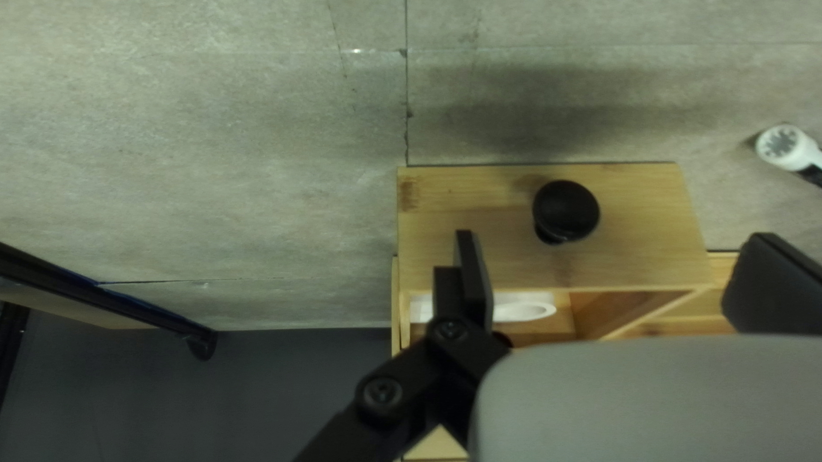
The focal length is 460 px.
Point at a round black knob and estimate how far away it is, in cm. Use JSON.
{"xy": [567, 210], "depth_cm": 20.6}
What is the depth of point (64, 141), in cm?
21.9
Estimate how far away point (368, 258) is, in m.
0.40
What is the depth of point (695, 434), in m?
0.06
